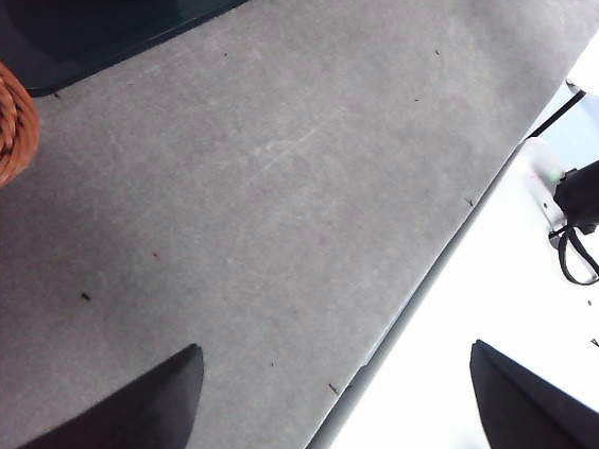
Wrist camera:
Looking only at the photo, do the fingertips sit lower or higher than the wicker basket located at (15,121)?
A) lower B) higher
A
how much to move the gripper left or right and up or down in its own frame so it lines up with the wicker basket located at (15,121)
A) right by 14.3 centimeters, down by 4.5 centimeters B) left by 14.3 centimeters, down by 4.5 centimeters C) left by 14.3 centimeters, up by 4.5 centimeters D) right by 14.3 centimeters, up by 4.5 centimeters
C
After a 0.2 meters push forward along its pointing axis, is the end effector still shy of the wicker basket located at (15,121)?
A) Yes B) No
B
